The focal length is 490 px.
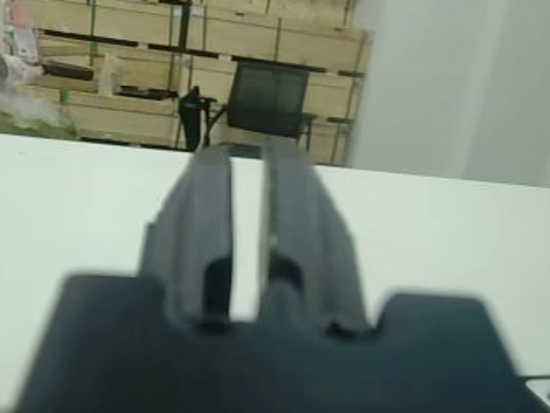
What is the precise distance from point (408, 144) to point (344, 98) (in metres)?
0.53

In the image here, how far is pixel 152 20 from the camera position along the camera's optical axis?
2.99 m

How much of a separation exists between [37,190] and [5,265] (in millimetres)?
170

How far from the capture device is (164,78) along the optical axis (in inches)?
121.55

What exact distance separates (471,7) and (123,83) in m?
2.22

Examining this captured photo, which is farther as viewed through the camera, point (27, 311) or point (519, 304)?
point (519, 304)

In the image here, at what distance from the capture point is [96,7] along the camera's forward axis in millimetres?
2913

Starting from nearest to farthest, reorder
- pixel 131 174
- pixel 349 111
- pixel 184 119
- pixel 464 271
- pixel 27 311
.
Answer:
1. pixel 27 311
2. pixel 464 271
3. pixel 131 174
4. pixel 184 119
5. pixel 349 111

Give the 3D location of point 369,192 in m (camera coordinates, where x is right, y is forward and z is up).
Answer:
(0.123, 0.649, 0.019)

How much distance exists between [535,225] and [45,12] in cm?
308.6

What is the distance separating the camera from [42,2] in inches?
112.24

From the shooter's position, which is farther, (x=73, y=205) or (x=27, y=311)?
(x=73, y=205)

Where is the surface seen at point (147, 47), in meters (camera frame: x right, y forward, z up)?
(-0.806, 3.020, 1.011)

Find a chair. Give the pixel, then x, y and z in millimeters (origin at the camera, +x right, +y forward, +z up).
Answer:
[271, 99], at (-22, 3004, 661)

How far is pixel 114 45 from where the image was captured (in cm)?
298.3

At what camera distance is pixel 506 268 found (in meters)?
0.44

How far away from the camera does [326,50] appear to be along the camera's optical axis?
3.24m

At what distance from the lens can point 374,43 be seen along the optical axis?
3079mm
